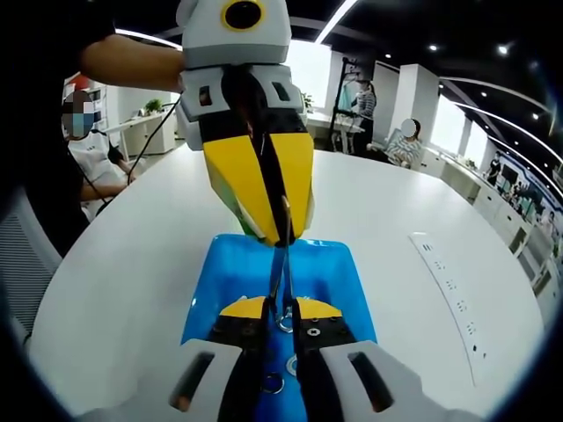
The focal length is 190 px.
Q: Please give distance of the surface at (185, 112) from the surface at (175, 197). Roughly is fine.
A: The Euclidean distance from the surface at (185, 112) to the surface at (175, 197) measures 26 centimetres.
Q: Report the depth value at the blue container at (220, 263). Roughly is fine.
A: The distance between the camera and the blue container at (220, 263) comes out to 16 centimetres.
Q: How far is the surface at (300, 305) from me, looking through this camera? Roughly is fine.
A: From where the picture was taken, the surface at (300, 305) is about 10 centimetres away.
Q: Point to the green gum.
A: I can't spot any green gum.
